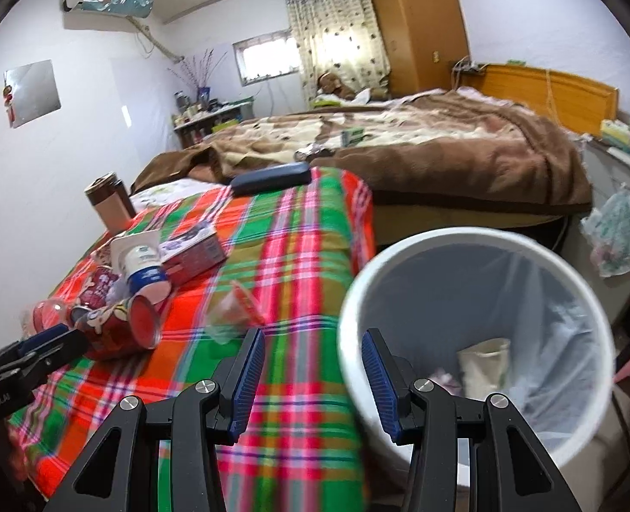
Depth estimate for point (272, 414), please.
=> The camera is 140 mm from point (272, 414).
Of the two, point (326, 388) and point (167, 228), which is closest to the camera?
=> It looks like point (326, 388) is nearer.
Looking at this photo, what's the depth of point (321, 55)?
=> It's 2070 mm away.
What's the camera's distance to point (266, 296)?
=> About 229 mm.
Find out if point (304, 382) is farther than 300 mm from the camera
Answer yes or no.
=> No
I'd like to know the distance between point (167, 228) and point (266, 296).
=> My estimate is 298 mm.
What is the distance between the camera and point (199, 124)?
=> Around 2229 mm.
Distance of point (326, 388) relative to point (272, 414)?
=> That's roughly 38 mm.
